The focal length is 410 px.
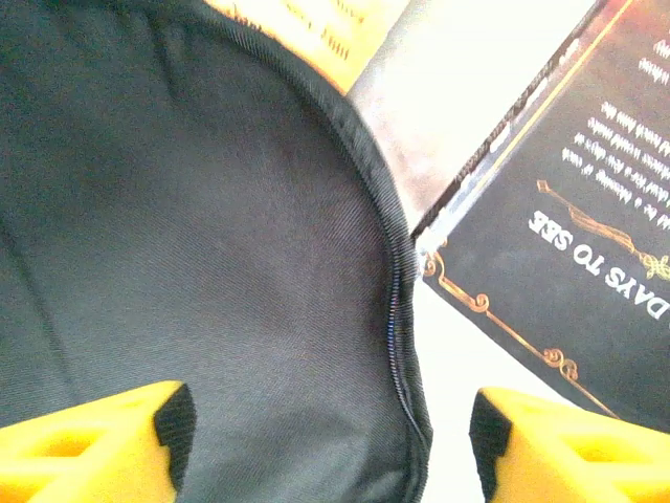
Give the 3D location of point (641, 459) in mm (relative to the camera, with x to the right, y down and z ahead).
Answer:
(49, 32, 63)

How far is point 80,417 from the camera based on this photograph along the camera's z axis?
0.073 meters

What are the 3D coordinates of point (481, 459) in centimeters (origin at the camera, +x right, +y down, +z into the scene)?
(3.3, 4.5, 8.9)

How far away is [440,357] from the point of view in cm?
31.0

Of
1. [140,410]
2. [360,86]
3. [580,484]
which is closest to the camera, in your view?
[580,484]

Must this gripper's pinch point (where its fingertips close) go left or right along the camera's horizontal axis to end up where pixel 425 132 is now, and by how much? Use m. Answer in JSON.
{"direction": "right", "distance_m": 0.070}

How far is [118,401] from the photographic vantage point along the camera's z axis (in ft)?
0.262

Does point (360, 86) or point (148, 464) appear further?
point (360, 86)

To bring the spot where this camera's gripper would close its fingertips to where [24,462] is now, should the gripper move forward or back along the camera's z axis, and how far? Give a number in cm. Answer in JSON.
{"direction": "back", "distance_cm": 3.4}

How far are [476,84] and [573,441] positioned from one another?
30.0cm

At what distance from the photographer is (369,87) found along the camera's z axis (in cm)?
28.0

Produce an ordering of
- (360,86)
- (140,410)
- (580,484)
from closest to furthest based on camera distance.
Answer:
(580,484) < (140,410) < (360,86)

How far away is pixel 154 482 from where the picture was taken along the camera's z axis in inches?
3.03

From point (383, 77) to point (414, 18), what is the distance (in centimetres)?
5.1

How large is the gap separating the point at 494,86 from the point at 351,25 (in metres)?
0.132

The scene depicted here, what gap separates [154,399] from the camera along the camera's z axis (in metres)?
0.080

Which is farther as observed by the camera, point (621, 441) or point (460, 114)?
point (460, 114)

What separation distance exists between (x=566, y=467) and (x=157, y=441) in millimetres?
70

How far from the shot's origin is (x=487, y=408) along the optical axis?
0.086 metres

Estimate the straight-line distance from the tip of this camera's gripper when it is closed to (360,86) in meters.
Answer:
0.237

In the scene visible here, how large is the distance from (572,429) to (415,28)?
0.293 meters

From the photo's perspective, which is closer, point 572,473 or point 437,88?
point 572,473

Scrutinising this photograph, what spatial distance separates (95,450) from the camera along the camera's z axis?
0.207 ft

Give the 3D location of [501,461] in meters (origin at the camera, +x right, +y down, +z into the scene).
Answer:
(0.034, 0.040, 0.079)

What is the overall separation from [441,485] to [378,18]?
1.112 ft

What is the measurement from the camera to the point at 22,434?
67 millimetres

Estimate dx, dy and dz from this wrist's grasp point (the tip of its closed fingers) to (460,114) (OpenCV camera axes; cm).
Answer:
(9.8, -13.9, 21.4)
